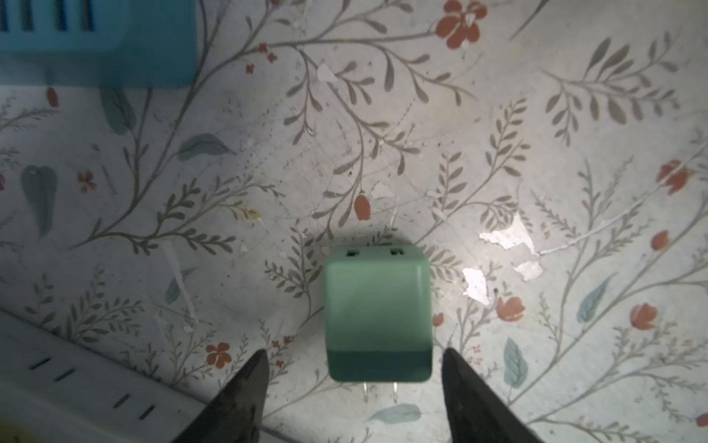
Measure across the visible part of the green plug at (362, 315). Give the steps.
True size ~ 4.1 cm
Edge pixels: (324, 317), (432, 313)
Size in the image = sqrt((432 - 324)**2 + (317 - 313)**2) = 108 px
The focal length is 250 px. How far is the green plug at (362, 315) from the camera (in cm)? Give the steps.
Depth = focal length * true size / size in the image = 250 * 4.1 / 108 = 9.5 cm
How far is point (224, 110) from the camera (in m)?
0.111
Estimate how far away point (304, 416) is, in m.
0.129
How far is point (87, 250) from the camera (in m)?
0.125
